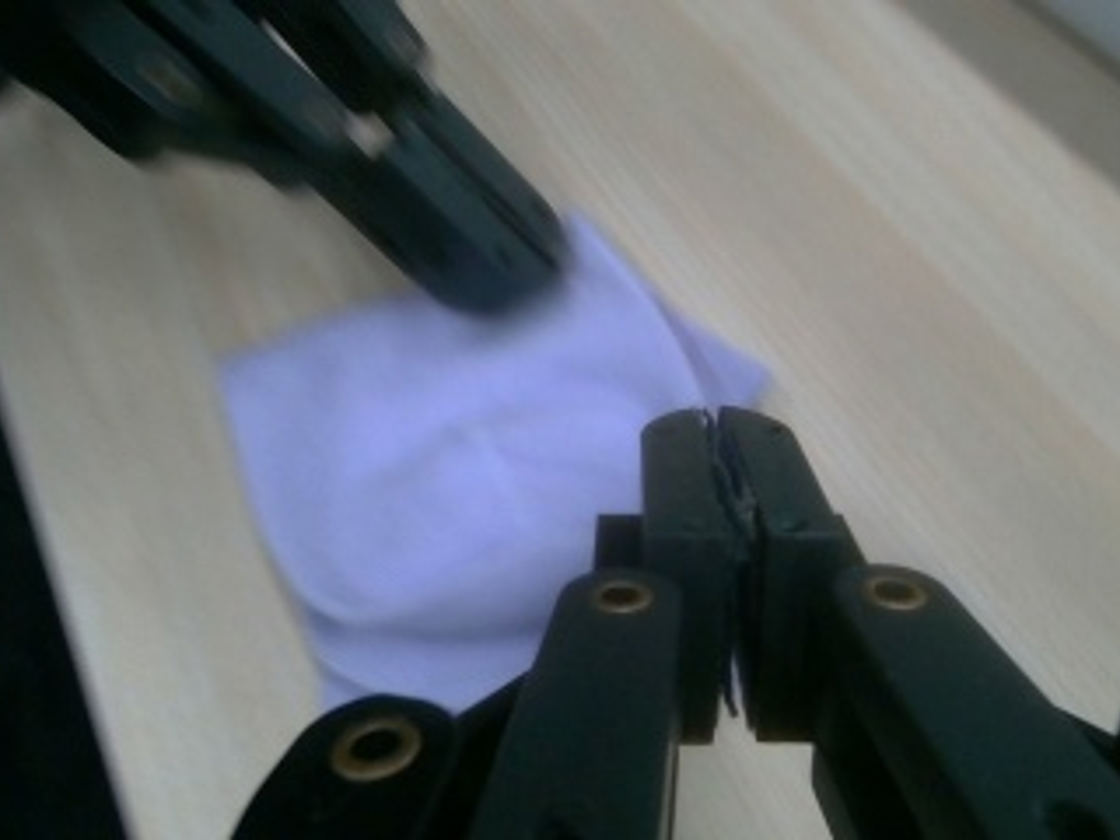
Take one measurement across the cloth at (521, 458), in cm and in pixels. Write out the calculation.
Actual span ≈ 10.3 cm
Opposite edges: (276, 563), (753, 361)
Apparent span = √((753 - 276)² + (563 - 361)²) = 518 px
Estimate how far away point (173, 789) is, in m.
0.129
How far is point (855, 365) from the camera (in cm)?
16.2
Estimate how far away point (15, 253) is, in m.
0.172
